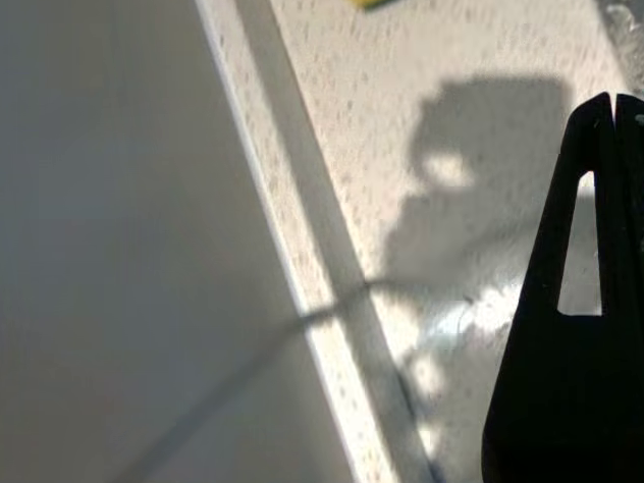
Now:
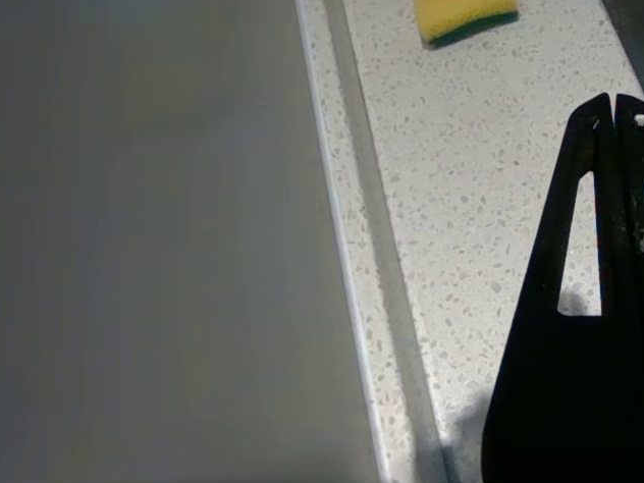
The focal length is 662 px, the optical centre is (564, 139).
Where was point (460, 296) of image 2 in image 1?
[434, 312]
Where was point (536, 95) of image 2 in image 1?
[499, 73]
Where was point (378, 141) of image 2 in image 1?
[321, 133]
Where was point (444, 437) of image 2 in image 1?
[435, 452]
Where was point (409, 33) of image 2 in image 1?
out of view
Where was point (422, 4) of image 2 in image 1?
out of view
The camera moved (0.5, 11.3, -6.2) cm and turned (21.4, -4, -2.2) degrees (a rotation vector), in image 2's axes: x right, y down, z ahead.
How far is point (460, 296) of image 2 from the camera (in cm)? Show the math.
In image 1: (434, 312)
Lens distortion: small
Corrected for the turn = (434, 312) rotated by (-21.4, 4, 2.2) degrees = (449, 610)
Shift in y = 610 - 296 = 314 px
Pixels from centre = 610 - 139 = 471 px
Depth = (focal length * move down - pixels from centre * move ahead) / shift = (662 * 11.3 - 471 * (-6.2)) / 314 = (7480.6 - (-2920.2)) / 314 = 10400.8 / 314 = 33.1 cm
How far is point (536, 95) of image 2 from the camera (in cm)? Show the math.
In image 1: (499, 73)
Lens distortion: small
Corrected for the turn = (499, 73) rotated by (-21.4, 4, 2.2) degrees = (542, 323)
Shift in y = 323 - 95 = 228 px
Pixels from centre = 323 - 139 = 184 px
Depth = (focal length * move down - pixels from centre * move ahead) / shift = (662 * 11.3 - 184 * (-6.2)) / 228 = (7480.6 - (-1140.8)) / 228 = 8621.4 / 228 = 37.8 cm
